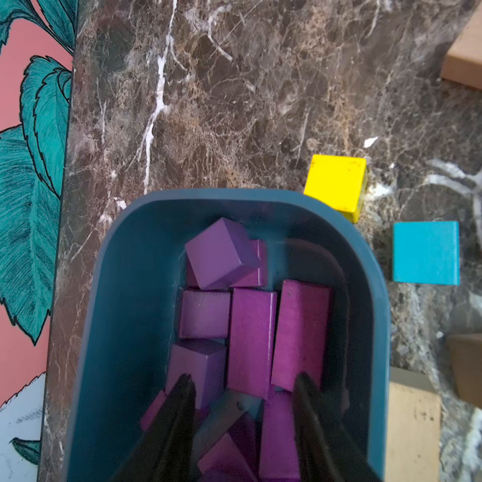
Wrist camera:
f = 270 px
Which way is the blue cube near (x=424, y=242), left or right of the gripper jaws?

Right

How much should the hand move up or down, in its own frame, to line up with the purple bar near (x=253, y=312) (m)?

Down by 0.033 metres

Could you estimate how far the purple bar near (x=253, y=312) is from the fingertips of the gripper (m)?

0.079 metres

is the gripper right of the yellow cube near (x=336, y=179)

No

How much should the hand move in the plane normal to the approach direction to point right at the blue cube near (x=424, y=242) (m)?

Right by 0.093 metres, up by 0.022 metres

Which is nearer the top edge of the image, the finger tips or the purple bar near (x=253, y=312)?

The purple bar near (x=253, y=312)

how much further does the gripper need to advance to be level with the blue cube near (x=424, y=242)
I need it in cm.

5.9 centimetres

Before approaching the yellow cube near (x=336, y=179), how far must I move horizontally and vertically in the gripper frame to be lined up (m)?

Right by 0.051 metres, up by 0.046 metres

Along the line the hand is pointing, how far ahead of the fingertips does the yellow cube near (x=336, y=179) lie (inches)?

3.3 inches

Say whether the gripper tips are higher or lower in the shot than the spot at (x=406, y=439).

Higher

